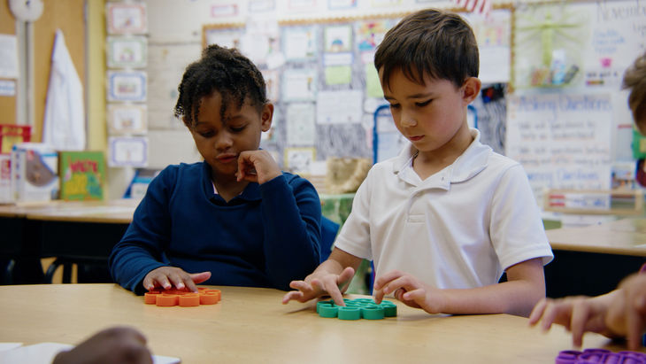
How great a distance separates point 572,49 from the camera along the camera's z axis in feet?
12.8

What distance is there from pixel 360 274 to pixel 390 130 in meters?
0.87

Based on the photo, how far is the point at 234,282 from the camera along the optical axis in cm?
131

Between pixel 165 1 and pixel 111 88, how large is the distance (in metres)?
0.85

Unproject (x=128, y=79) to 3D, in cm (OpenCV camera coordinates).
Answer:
(-161, -85, 504)

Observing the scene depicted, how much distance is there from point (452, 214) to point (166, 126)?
4149mm

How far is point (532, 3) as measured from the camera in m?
4.00

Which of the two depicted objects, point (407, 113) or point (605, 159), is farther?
point (605, 159)

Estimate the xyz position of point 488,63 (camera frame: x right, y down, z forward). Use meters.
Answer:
(1.13, -0.80, 4.12)

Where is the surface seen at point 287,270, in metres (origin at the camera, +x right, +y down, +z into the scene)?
(-0.07, 0.18, 1.24)

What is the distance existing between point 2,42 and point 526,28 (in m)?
3.51

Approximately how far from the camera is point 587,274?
1928 mm

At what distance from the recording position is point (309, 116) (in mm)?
4656

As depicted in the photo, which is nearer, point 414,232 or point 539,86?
point 414,232

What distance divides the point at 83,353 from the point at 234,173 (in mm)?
935

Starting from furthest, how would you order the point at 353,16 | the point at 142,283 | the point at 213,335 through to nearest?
the point at 353,16 > the point at 142,283 > the point at 213,335

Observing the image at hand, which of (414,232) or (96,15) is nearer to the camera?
(414,232)

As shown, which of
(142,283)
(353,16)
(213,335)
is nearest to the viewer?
(213,335)

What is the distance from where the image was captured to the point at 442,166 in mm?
1247

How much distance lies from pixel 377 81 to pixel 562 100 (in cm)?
127

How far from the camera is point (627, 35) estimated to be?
12.3 feet

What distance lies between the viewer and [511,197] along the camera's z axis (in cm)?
112

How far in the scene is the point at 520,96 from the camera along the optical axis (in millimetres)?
4035
